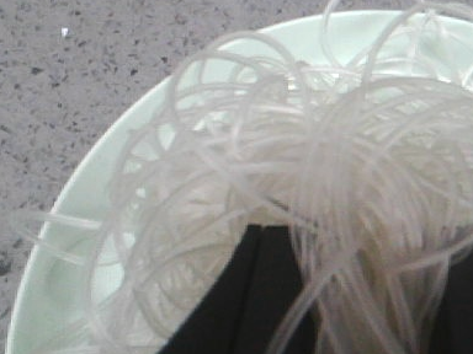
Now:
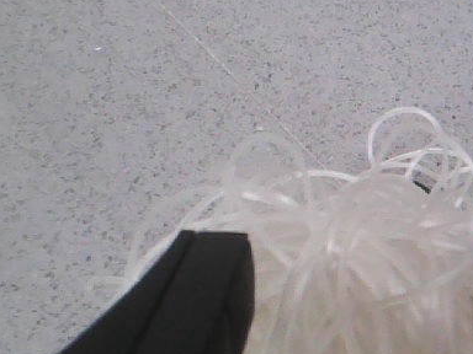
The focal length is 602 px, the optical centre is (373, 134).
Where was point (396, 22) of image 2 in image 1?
out of view
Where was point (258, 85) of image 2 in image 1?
out of view
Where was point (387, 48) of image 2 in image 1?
out of view
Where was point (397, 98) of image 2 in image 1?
out of view
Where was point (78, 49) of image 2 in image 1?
out of view
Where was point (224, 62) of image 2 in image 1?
out of view
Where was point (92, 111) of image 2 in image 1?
out of view
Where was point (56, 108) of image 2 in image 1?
out of view
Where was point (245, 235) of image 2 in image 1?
on the gripper
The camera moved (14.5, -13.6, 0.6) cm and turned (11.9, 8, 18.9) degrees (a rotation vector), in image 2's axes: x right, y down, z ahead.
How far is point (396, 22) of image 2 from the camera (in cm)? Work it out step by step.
Match in image 1: out of view, so can't triangulate
Depth ≈ 35.8 cm
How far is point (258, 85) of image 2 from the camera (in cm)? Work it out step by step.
Match in image 1: out of view, so can't triangulate
Depth ≈ 33.1 cm
